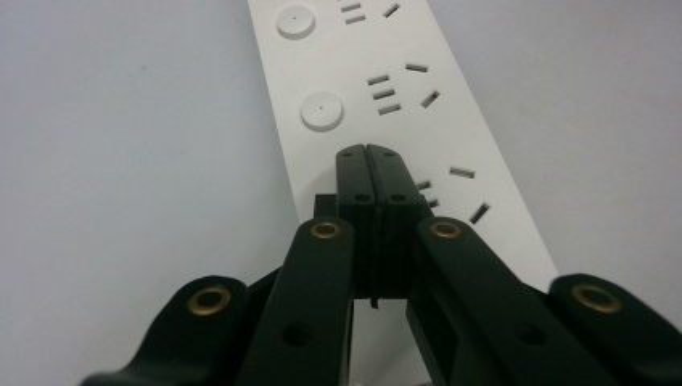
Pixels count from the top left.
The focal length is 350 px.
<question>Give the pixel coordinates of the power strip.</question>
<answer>(362,97)</answer>
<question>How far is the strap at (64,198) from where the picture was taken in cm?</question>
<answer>strap not visible</answer>
